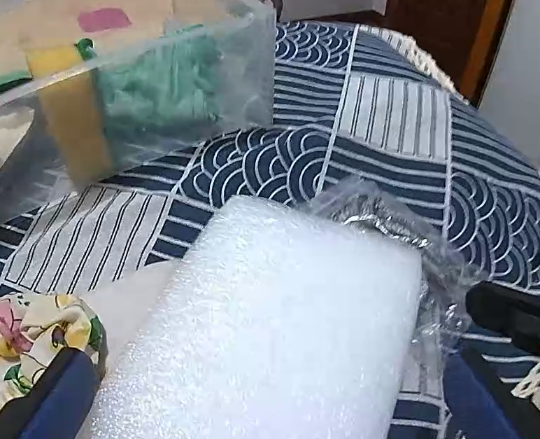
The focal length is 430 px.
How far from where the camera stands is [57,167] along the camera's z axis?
204 mm

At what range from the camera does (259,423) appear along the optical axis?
10.3 cm

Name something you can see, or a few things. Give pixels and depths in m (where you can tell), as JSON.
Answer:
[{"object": "white foam block", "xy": [271, 383], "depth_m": 0.110}, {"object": "yellow-green sponge", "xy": [75, 117], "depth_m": 0.188}, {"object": "blue patterned tablecloth", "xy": [340, 131], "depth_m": 0.255}, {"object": "floral cloth", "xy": [12, 355]}]

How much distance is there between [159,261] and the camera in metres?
0.200

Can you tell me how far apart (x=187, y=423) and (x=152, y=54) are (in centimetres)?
15.8

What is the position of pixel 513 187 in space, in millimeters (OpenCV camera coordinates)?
(152, -21, 238)

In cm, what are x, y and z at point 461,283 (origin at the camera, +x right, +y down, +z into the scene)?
(9.3, 3.0, 19.3)

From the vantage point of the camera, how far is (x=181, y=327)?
0.120 metres

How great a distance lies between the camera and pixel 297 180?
9.24 inches

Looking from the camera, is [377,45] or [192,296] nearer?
[192,296]

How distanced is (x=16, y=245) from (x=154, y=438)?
0.156 meters

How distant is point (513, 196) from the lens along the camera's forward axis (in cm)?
23.4

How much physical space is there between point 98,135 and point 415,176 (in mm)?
177

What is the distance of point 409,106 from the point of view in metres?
0.271

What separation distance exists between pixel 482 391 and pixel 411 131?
0.206 meters

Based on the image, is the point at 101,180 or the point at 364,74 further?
the point at 364,74

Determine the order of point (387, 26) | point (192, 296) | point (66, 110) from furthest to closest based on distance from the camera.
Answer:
point (387, 26)
point (66, 110)
point (192, 296)

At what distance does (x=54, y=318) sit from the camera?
15.4 centimetres
